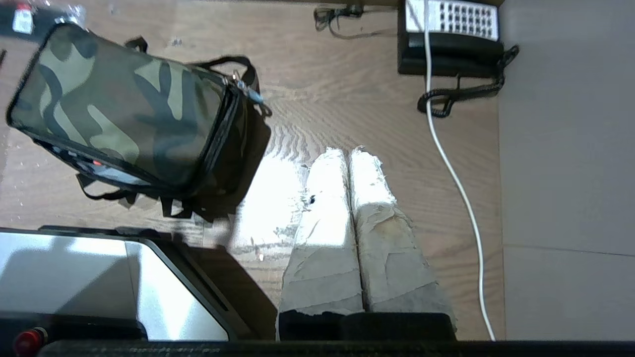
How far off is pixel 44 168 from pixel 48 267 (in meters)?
0.39

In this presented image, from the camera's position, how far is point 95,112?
483 millimetres

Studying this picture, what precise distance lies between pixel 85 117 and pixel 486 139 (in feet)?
2.38

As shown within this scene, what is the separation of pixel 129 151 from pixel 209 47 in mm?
319

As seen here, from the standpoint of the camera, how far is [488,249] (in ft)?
2.06

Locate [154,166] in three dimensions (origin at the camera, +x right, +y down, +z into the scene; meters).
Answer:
(-0.255, -0.020, 0.492)

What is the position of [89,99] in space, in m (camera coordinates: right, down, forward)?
(-0.352, -0.122, 0.484)

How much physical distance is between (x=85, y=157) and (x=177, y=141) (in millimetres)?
146

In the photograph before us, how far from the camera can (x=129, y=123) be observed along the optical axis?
487 mm

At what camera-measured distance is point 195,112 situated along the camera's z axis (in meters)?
0.49

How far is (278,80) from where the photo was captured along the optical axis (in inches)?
26.83

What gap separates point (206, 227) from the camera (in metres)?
0.64

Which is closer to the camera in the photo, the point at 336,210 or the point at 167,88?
the point at 336,210

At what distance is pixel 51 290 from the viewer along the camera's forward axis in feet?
1.25

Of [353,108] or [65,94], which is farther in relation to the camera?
[353,108]

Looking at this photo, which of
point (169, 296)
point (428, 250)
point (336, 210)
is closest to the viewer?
point (336, 210)

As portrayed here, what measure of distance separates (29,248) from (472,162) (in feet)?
2.38

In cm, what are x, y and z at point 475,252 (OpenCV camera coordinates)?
(30.5, 14.2, 62.6)

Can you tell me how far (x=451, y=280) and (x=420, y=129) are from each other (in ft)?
1.01

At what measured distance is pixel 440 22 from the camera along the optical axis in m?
0.64

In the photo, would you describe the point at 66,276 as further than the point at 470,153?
No

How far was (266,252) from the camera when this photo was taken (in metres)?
0.63

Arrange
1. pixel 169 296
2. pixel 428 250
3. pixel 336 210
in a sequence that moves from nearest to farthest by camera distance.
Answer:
pixel 336 210 → pixel 169 296 → pixel 428 250
